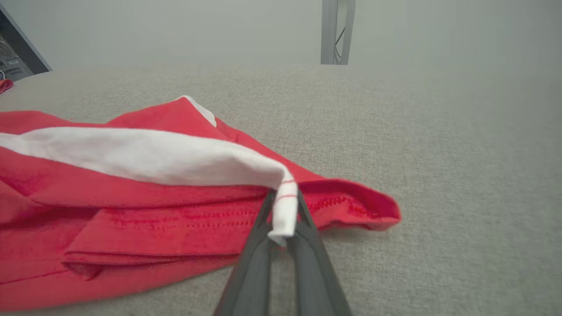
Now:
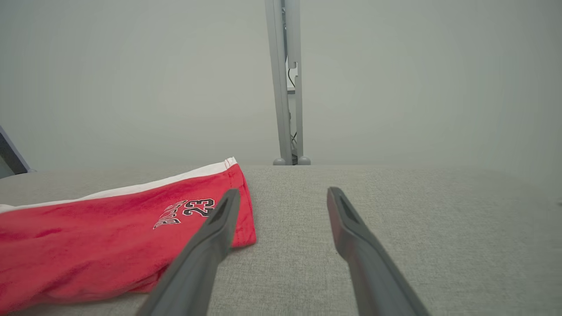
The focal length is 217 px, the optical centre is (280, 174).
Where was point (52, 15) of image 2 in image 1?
out of view
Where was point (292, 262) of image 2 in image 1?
[361, 155]
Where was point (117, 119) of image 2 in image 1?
[135, 12]
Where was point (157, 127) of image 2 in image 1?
[180, 22]
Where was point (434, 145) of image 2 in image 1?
[514, 61]
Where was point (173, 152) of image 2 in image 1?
[199, 55]
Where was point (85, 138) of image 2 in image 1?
[105, 37]
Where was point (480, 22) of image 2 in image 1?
out of view
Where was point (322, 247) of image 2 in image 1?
[397, 143]
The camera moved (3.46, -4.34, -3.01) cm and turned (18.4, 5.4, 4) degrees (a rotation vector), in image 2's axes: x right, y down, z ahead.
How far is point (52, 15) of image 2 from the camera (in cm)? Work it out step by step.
In image 1: out of view, so can't triangulate
Estimated depth ≈ 52.9 cm
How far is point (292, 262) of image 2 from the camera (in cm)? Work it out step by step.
In image 1: (361, 155)
Lens distortion: small
With the camera's turn undone = (361, 155) rotated by (-18.4, -5.4, -4) degrees = (341, 220)
Disparity in x = 341 - 292 = 49 px
Pixels from centre = 341 - 280 = 61 px
Depth = (focal length * move right - pixels from centre * move ahead) / disparity = (217 * 3.46 - 61 * (-3.01)) / 49 = (750.82 - (-183.61)) / 49 = 934.43 / 49 = 19.1 cm
